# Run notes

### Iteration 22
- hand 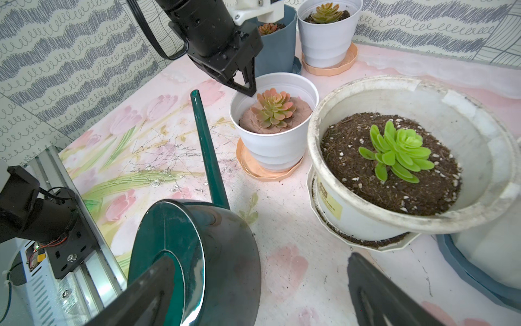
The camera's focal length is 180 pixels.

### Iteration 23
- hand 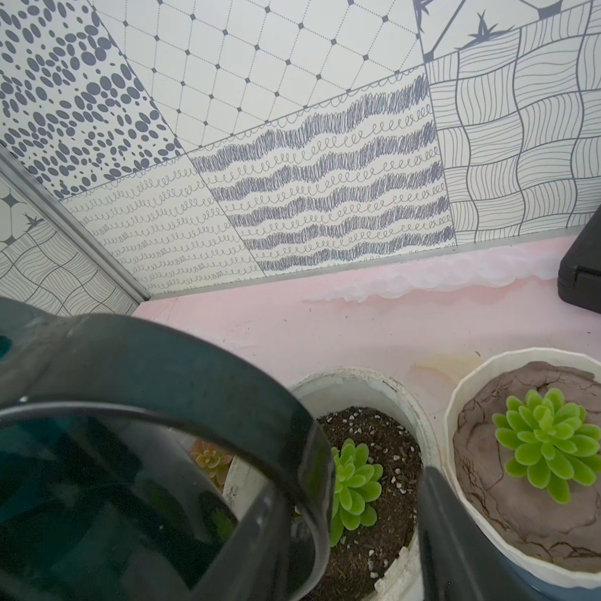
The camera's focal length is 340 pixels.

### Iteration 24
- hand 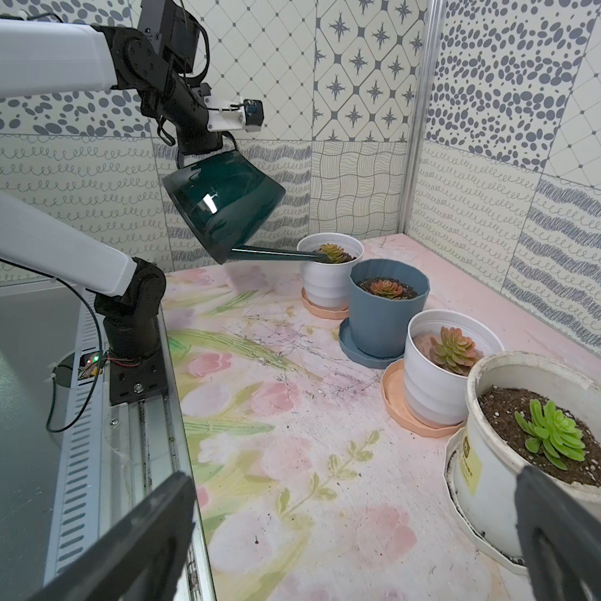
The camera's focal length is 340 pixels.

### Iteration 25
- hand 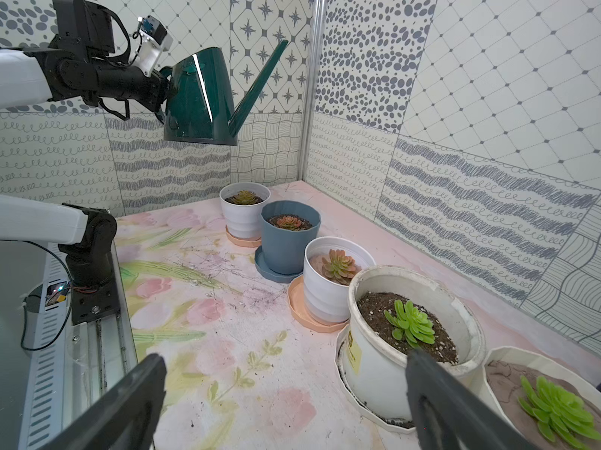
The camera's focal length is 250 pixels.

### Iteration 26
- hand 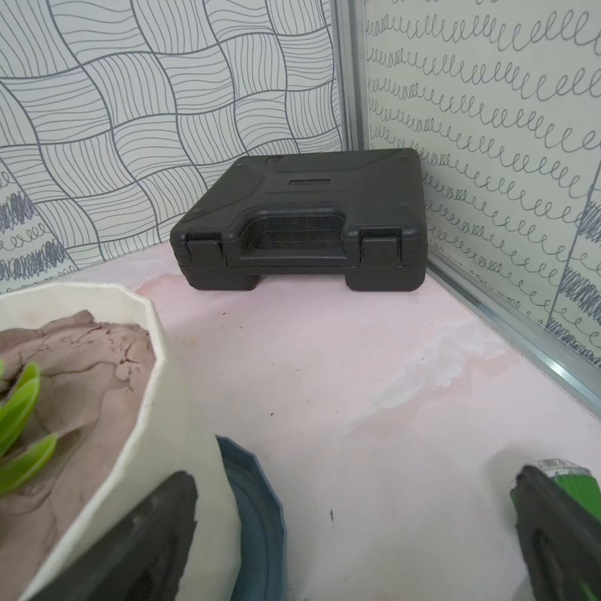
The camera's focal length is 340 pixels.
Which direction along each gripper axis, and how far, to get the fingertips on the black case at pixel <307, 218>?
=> The fingertips will meet the black case at pixel <307, 218> after a gripper-frame move of 4.2 cm left, 0.7 cm up and 24.4 cm forward.
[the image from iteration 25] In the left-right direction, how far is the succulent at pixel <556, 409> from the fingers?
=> The side-to-side move that centers the gripper on the succulent at pixel <556, 409> is 28.3 cm right.
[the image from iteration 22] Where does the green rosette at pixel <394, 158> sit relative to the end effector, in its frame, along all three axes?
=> In the tool frame, the green rosette at pixel <394, 158> is offset from the fingertips by 13.5 cm right, 0.7 cm up and 10.2 cm forward.
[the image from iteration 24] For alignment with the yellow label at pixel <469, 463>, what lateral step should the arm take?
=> Relative to the jaws, the side-to-side position of the yellow label at pixel <469, 463> is 12.5 cm right.
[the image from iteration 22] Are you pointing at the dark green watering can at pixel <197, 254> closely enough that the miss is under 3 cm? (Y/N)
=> N
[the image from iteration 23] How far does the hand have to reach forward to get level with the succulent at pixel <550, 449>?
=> Looking down the gripper's axis, the fingertips are behind the succulent at pixel <550, 449> by 9.0 cm.
